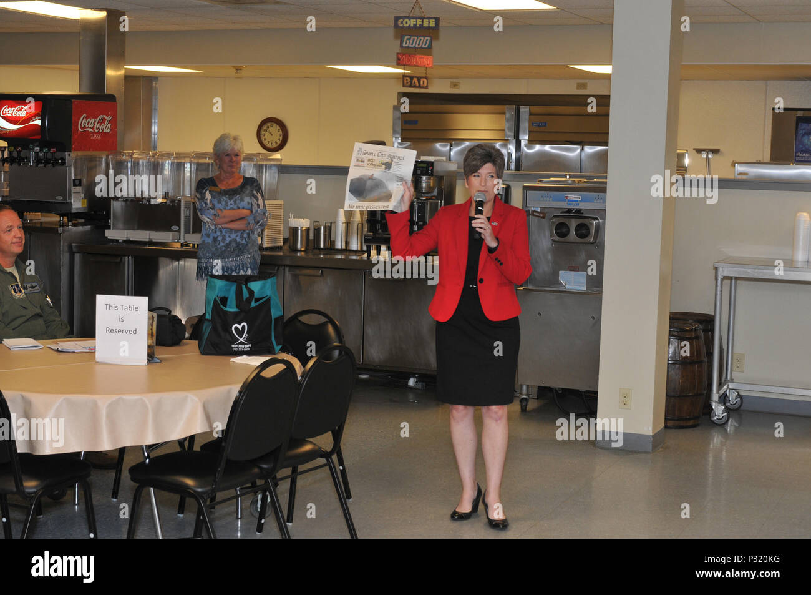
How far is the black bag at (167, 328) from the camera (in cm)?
446.5
